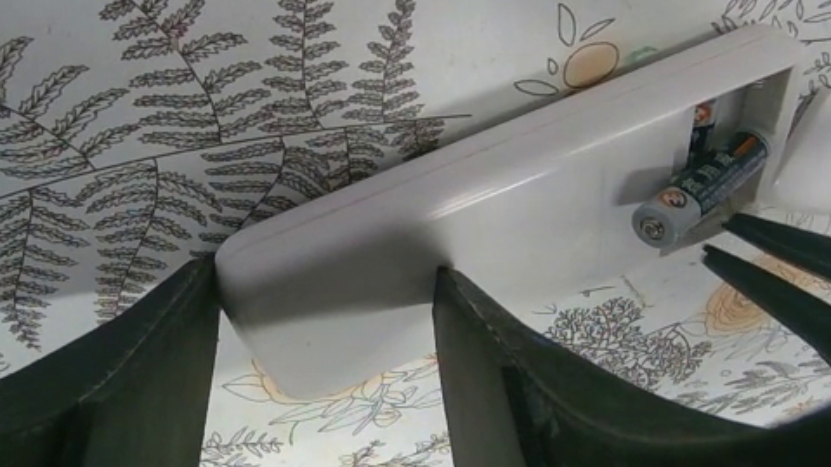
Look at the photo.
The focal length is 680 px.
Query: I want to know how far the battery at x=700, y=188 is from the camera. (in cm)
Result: About 14.6 cm
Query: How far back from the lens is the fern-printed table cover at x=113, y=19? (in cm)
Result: About 11.4 cm
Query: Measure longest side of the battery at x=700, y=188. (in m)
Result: About 0.036 m
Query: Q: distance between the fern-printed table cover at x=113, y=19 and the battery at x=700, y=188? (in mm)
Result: About 123 mm
